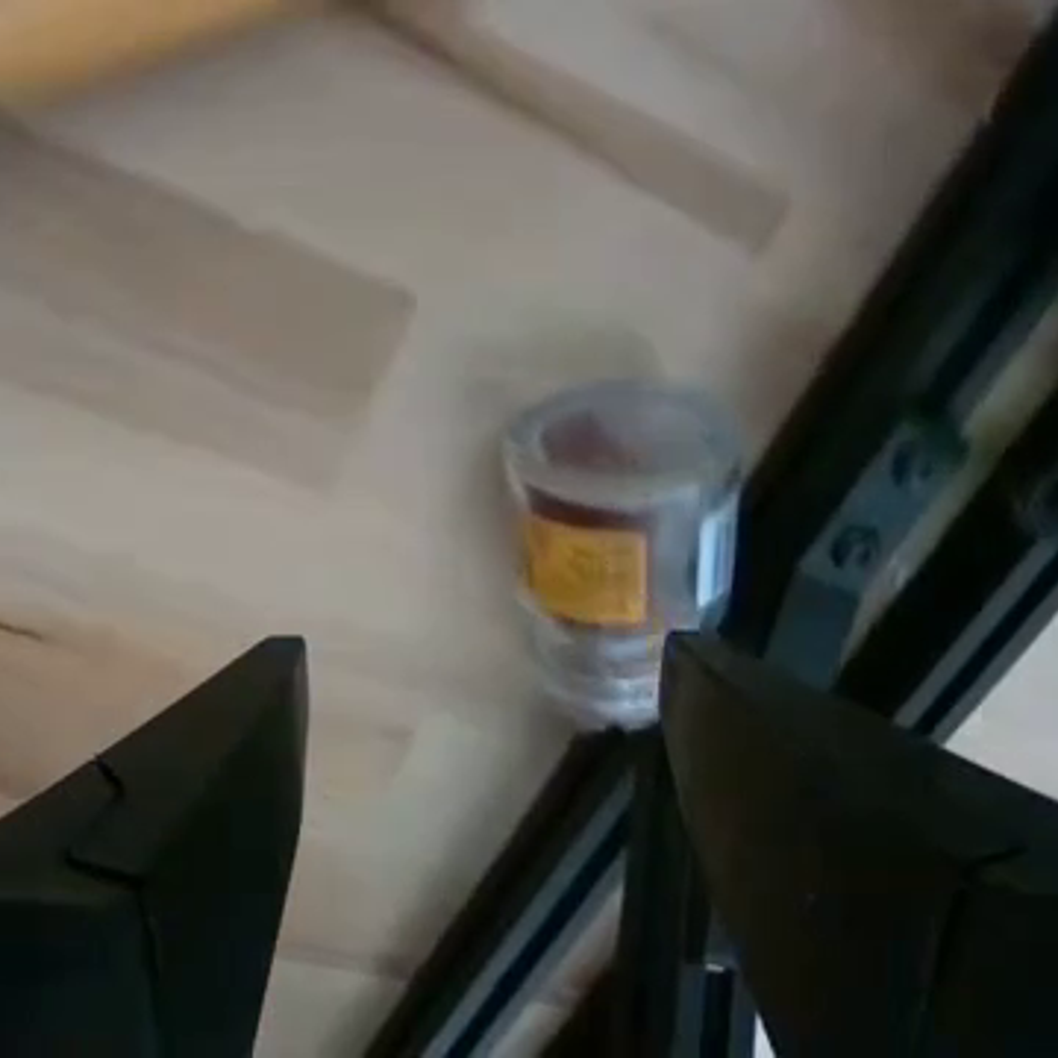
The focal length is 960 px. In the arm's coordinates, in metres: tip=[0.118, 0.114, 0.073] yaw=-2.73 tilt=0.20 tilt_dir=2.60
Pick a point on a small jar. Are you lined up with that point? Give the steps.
Small jar: pixel (621, 559)
Where the gripper would land: (416, 393)
Offset right in the picture ≈ 0.032 m
Offset up in the picture ≈ -0.018 m
Picture right, in the arm's axes = (cos(yaw), sin(yaw)) = (cos(-2.73), sin(-2.73)) = (-0.916, -0.400)
Picture up, in the arm's axes = (-sin(yaw), cos(yaw)) = (0.400, -0.916)
Move = offset right * picture right + offset up * picture up = 0.032 * (-0.916, -0.400) + (-0.018) * (0.400, -0.916) = (-0.037, 0.004) m
Target = tip + move = (0.118, 0.114) + (-0.037, 0.004) = (0.081, 0.118) m
Length of the move = sqrt((-0.037)^2 + 0.004^2) = 0.037 m
Lined up (within 0.02 m)? 0.037 >= 0.02, so no
